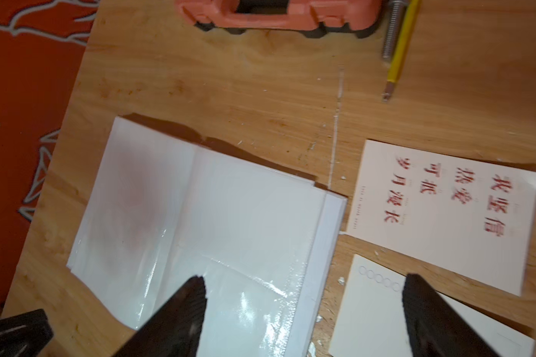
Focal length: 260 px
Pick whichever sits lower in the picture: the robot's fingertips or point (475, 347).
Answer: point (475, 347)
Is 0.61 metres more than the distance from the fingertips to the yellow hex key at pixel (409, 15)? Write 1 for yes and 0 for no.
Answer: 1
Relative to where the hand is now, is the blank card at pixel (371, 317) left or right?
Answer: right
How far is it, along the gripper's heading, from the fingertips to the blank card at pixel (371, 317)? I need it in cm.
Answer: 8.6 centimetres
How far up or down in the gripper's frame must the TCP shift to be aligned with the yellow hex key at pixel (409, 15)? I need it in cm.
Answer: 8.1 centimetres up
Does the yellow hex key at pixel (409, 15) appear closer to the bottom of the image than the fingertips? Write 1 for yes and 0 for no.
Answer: 0
